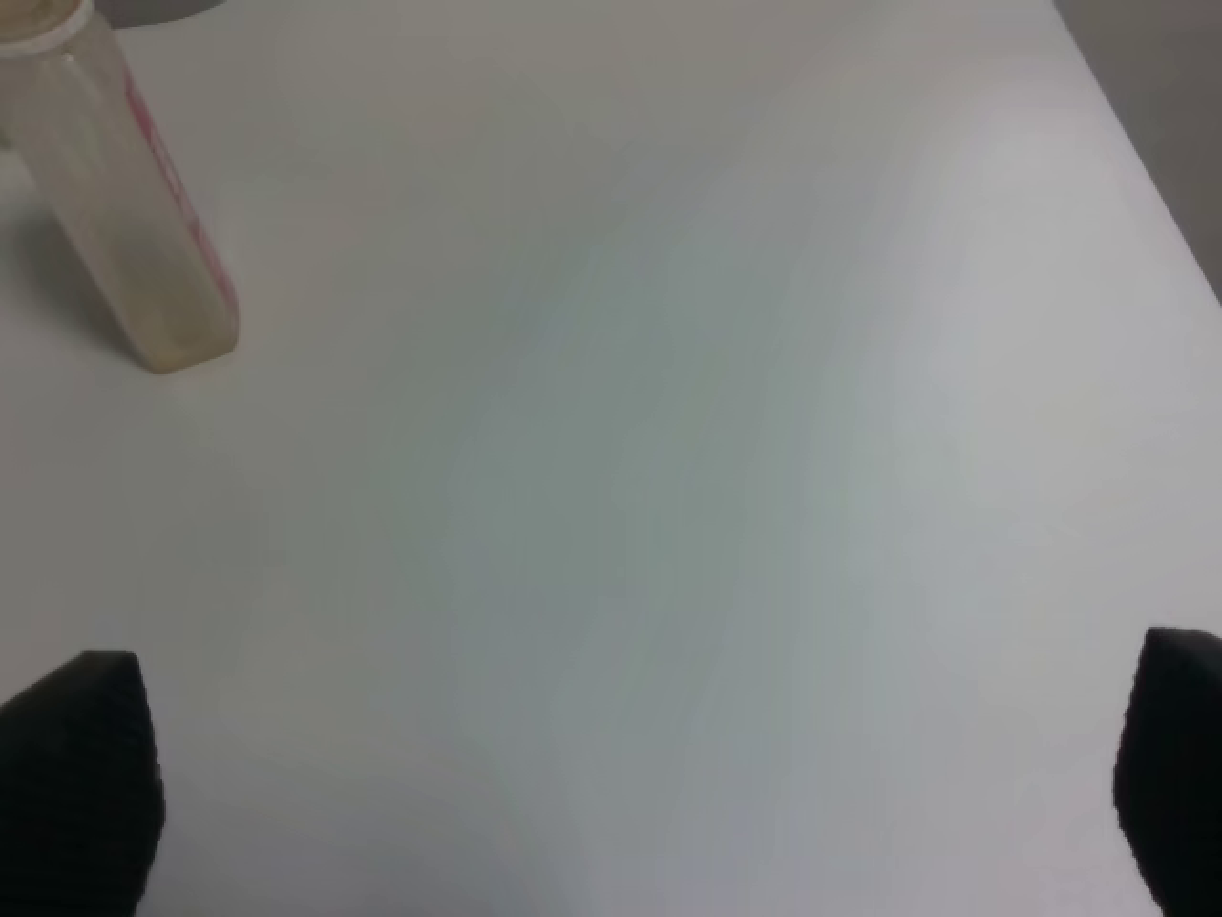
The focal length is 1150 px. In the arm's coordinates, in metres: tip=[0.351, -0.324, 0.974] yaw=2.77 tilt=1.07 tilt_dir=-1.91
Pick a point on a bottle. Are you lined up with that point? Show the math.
Bottle: at (130, 211)
Where the gripper would land if it went straight down: below the image
Error right in the image ≈ -0.165 m
Error up in the image ≈ 0.251 m
Image right, in the arm's axes = (cos(yaw), sin(yaw)) = (cos(2.77), sin(2.77)) = (-0.932, 0.363)
Image up, in the arm's axes = (-sin(yaw), cos(yaw)) = (-0.363, -0.932)
Move = error right * image right + error up * image up = -0.165 * (-0.932, 0.363) + 0.251 * (-0.363, -0.932) = (0.063, -0.294) m
Target = tip + move = (0.351, -0.324) + (0.063, -0.294) = (0.414, -0.618) m
Length of the move = sqrt(0.063^2 + (-0.294)^2) = 0.301 m
Lined up (within 0.02 m)? 0.301 >= 0.02, so no
